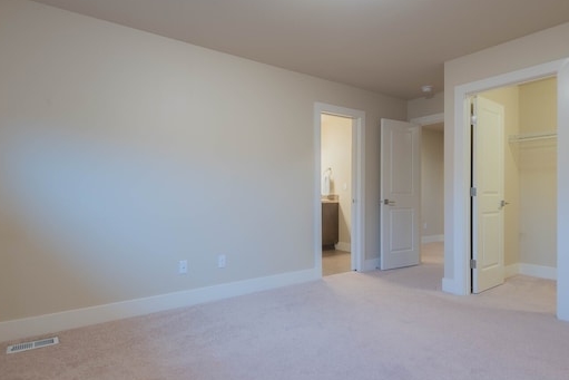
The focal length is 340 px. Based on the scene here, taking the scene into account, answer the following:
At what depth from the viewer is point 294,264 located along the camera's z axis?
3.85 m

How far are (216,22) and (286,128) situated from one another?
4.59 feet

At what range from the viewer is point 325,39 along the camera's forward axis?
3.09 m

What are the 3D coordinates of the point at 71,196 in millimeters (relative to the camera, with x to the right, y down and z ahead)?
(-1644, 52, 2463)

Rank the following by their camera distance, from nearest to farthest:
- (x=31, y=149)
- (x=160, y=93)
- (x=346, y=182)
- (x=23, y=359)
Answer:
(x=23, y=359) < (x=31, y=149) < (x=160, y=93) < (x=346, y=182)

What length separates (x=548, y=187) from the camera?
171 inches

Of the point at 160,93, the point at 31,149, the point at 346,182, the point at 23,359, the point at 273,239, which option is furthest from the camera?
the point at 346,182

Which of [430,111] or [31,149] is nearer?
[31,149]

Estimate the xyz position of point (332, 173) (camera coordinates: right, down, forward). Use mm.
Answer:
(869, -307, 6382)

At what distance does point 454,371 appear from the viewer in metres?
2.00

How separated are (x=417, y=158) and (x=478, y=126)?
141 centimetres

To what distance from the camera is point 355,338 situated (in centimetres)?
241

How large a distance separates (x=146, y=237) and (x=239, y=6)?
2.00 m

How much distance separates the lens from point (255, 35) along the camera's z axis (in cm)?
295

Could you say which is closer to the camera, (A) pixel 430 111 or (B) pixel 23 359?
(B) pixel 23 359

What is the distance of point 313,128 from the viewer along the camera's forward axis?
4.04 metres

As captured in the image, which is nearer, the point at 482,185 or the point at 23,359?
the point at 23,359

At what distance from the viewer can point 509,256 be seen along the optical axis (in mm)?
4422

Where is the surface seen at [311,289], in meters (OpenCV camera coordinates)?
(0.27, 1.07, 3.63)

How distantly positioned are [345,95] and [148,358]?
3.67 metres

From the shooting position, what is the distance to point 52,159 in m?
2.39

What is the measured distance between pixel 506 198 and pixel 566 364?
259 centimetres

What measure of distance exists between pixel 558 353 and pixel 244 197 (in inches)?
104
